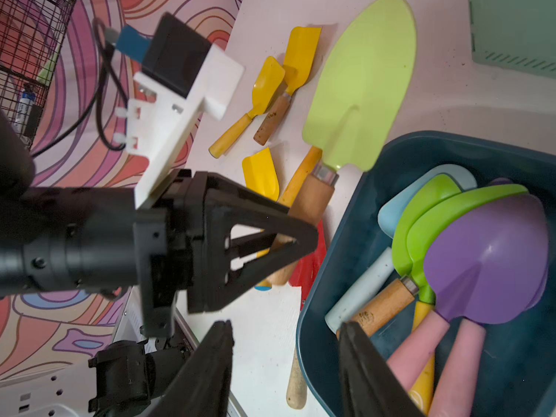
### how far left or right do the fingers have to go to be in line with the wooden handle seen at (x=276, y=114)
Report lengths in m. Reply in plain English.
To be in line with the wooden handle seen at (x=276, y=114), the fingertips should slide 0.027 meters left.

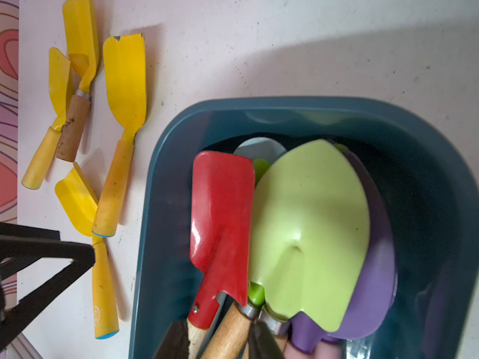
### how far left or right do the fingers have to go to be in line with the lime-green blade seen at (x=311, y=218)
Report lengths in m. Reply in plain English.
To be in line with the lime-green blade seen at (x=311, y=218), the fingertips should slide 0.047 meters right.

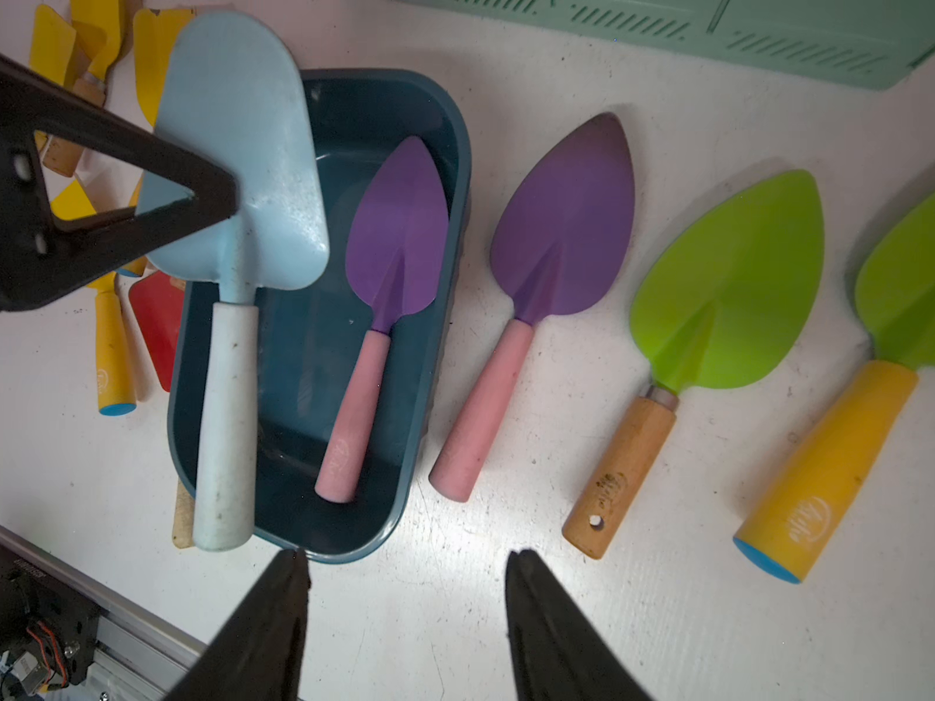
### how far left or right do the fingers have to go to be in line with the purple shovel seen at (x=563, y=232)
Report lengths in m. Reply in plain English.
To be in line with the purple shovel seen at (x=563, y=232), the fingertips should slide 0.085 meters right.

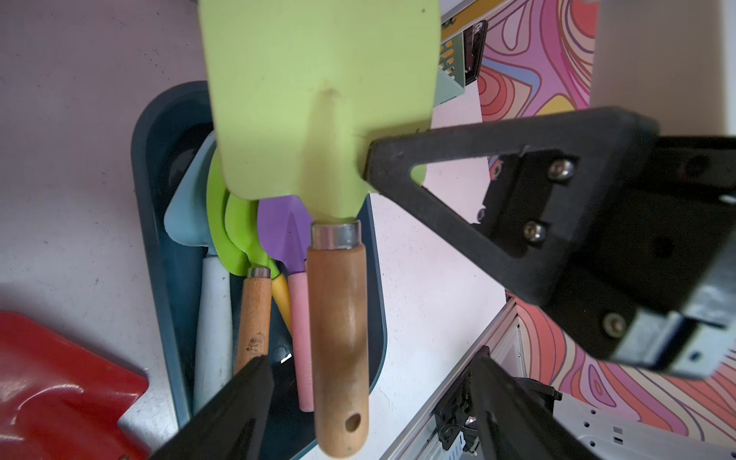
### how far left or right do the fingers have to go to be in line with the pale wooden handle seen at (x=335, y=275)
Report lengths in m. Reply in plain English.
To be in line with the pale wooden handle seen at (x=335, y=275), the fingertips should slide 0.012 meters left.

